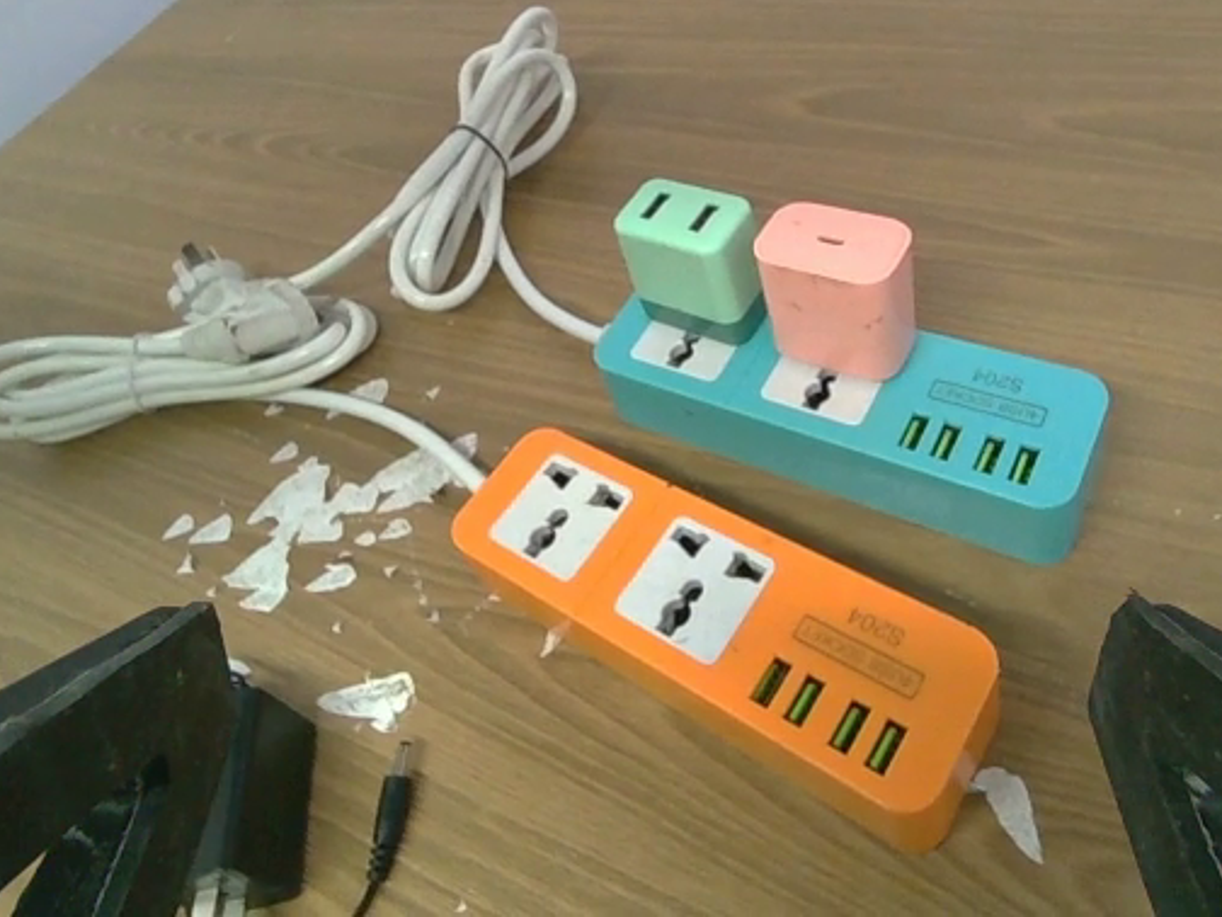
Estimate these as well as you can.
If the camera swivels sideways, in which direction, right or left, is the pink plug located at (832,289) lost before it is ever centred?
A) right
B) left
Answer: B
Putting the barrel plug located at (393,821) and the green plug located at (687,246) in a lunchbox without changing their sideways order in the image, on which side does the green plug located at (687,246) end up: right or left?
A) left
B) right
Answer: B
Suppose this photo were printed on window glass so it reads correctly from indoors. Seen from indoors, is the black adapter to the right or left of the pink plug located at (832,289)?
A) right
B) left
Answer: B
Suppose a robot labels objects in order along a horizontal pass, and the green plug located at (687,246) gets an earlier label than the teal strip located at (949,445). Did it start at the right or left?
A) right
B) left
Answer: B
